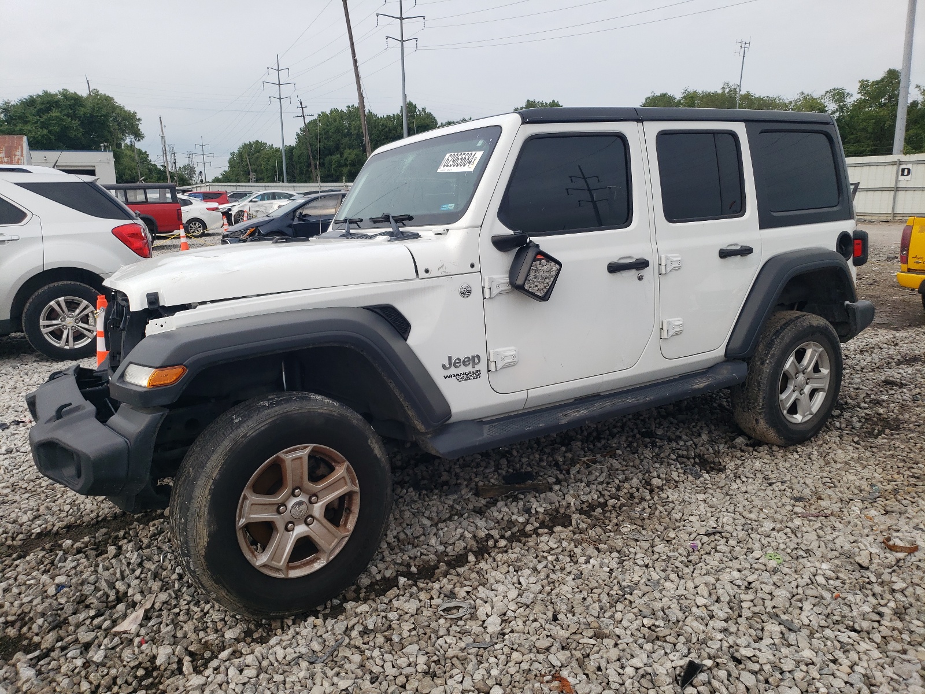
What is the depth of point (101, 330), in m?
3.236
